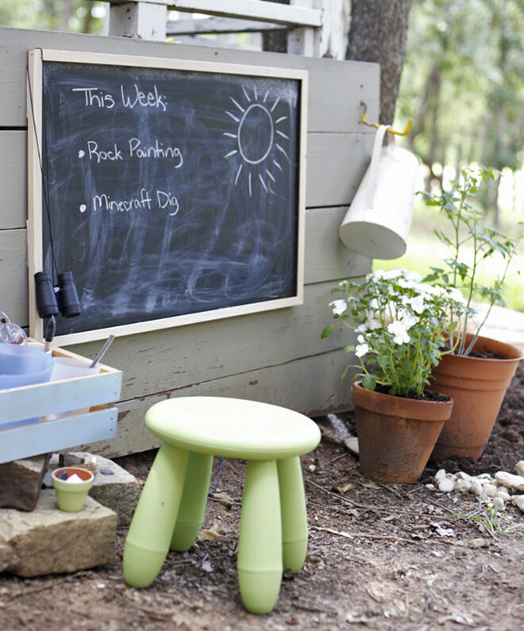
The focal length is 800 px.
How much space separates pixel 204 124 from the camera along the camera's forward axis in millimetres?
3014

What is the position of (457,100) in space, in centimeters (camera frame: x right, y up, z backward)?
(469, 515, -1917)

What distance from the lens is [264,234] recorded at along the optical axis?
3352mm

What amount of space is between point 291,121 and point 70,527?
6.39 feet

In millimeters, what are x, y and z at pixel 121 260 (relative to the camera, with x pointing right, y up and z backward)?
(-499, 194, -2836)

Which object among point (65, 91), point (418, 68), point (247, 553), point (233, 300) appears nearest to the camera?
point (247, 553)

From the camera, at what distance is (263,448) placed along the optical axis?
209 cm

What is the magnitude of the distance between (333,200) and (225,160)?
71cm

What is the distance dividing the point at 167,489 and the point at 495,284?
2.04 metres

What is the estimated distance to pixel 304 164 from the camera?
135 inches

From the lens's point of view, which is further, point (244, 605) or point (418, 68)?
point (418, 68)

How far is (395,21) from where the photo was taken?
14.7 ft

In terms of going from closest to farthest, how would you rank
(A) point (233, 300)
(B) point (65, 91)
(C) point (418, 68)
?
(B) point (65, 91) → (A) point (233, 300) → (C) point (418, 68)

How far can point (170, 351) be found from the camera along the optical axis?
309 centimetres

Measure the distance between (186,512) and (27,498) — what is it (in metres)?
0.50

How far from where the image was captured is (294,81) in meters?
3.35

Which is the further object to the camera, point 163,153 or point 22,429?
point 163,153

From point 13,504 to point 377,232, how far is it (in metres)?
2.01

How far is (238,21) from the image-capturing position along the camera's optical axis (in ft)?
13.4

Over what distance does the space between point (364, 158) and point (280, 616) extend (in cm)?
227

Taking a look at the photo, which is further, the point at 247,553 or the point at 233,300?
the point at 233,300

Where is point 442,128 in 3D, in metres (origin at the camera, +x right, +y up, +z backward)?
(4.89, 5.07, -21.67)

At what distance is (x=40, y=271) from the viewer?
2.54 meters
